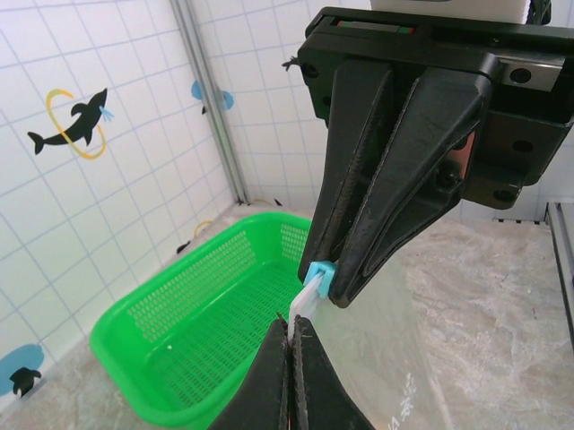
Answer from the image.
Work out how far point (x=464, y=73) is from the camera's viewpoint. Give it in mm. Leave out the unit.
106
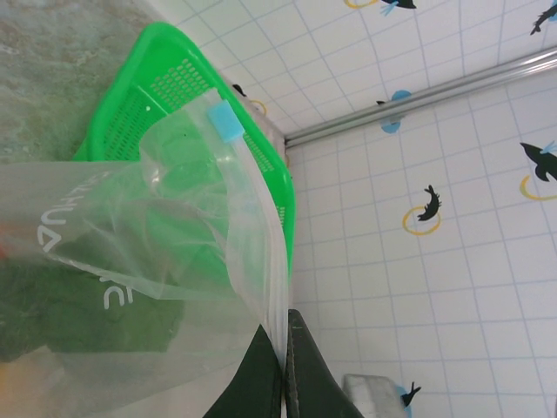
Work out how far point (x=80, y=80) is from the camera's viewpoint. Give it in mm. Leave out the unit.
401
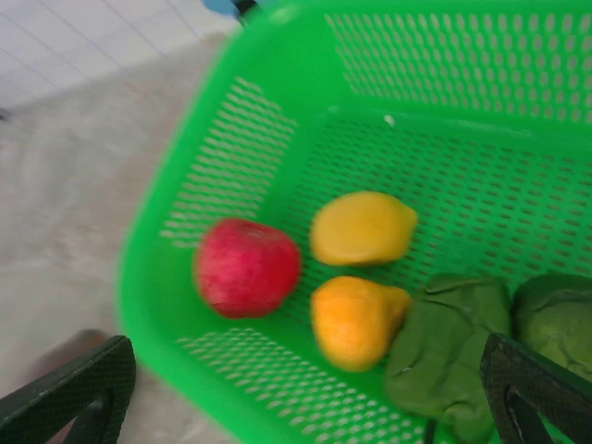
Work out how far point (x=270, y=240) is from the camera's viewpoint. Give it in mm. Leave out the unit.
247
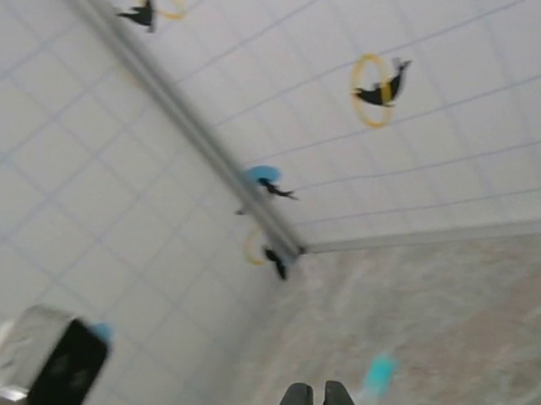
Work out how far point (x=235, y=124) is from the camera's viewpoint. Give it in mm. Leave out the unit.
813
